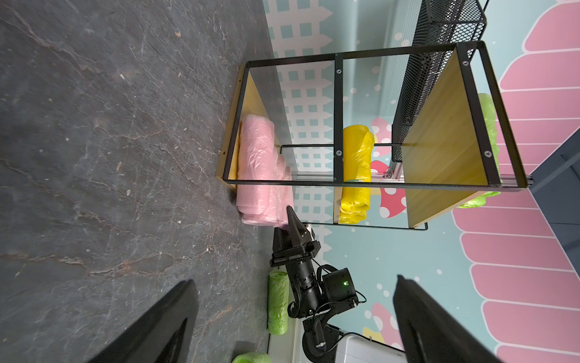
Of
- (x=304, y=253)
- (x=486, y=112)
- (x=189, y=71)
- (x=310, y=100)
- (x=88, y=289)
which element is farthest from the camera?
(x=310, y=100)

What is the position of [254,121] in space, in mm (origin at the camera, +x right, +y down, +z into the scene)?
(-55, -90, 348)

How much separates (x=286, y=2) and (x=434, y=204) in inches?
20.45

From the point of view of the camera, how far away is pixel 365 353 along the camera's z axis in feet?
1.385

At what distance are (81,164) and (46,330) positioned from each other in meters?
0.093

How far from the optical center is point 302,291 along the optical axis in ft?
1.465

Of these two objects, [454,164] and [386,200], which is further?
[386,200]

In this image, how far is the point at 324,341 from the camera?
435 mm

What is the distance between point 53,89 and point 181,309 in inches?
5.67

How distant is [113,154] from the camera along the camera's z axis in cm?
16.9

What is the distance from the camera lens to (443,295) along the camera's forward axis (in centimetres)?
74.4

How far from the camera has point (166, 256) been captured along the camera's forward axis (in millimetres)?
227

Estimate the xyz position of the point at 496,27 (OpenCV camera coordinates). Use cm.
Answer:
(49.6, -34.6, 50.8)

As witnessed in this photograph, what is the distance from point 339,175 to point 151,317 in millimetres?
233

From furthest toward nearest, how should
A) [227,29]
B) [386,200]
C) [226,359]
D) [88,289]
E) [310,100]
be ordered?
1. [386,200]
2. [310,100]
3. [226,359]
4. [227,29]
5. [88,289]

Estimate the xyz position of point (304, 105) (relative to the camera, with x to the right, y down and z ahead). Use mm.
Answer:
(51, -244, 747)

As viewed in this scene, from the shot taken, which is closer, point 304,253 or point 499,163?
point 499,163

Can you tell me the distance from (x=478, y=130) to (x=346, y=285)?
0.339 meters

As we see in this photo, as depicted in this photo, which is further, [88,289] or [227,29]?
[227,29]

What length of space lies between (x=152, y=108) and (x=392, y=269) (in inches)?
33.83

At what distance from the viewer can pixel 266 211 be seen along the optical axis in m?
0.373

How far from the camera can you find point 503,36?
522 millimetres

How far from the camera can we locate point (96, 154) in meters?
0.157
